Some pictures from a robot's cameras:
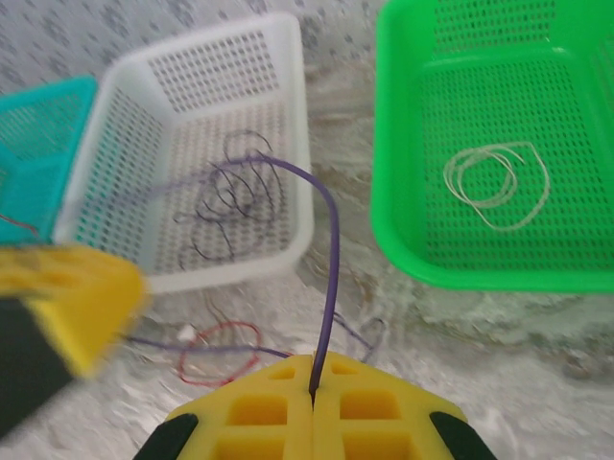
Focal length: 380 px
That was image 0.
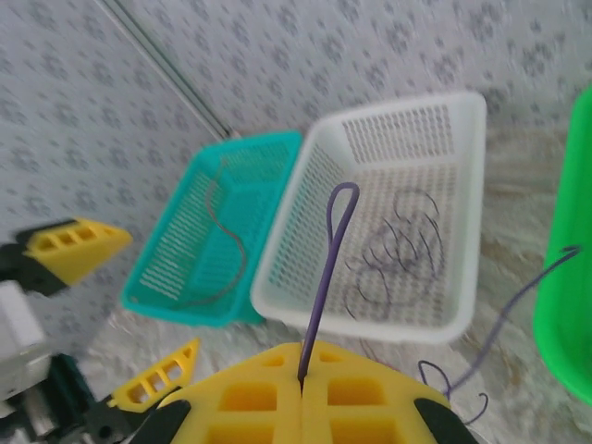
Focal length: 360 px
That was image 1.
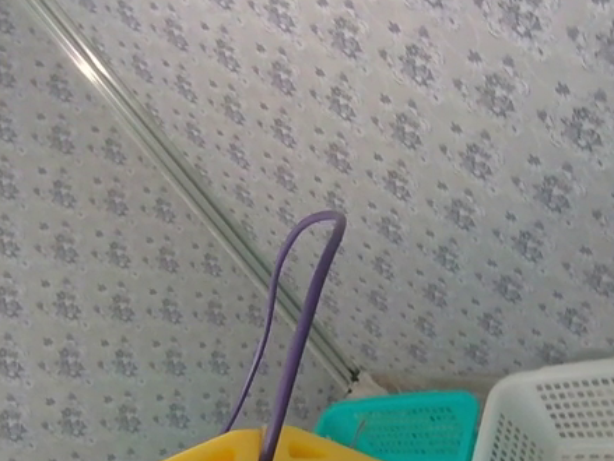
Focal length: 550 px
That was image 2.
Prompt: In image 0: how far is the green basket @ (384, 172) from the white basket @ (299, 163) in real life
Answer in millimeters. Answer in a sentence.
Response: The segment joining the white basket @ (299, 163) and the green basket @ (384, 172) has a length of 76 mm.

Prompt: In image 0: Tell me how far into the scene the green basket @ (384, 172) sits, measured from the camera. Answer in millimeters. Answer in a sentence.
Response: The green basket @ (384, 172) lies at roughly 324 mm from the camera.

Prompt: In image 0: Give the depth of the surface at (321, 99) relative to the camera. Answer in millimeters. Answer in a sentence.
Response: Measured from the camera, the surface at (321, 99) is 522 mm away.

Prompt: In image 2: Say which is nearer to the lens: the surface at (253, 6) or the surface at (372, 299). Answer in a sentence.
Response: Looking at the surface at (253, 6) and the surface at (372, 299), what sits nearer the lens is the surface at (253, 6).

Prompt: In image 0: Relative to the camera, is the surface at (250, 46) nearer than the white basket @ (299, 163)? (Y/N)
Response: N

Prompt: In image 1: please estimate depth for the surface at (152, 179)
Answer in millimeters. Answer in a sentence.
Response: The surface at (152, 179) sits 859 mm from the camera.

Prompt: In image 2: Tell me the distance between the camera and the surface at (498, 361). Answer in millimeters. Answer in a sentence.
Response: The estimated depth of the surface at (498, 361) from the camera is 858 mm.

